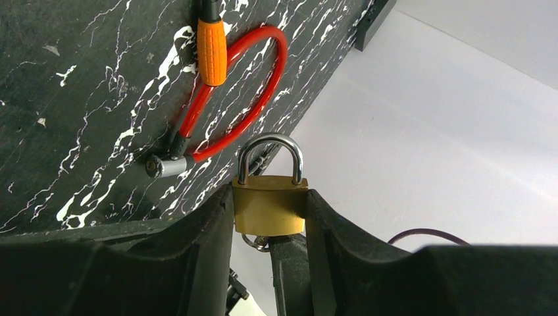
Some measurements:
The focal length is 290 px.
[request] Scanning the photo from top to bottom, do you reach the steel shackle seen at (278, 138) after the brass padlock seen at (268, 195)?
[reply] no
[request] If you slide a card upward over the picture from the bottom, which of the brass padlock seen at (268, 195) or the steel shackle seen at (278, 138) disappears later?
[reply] the steel shackle
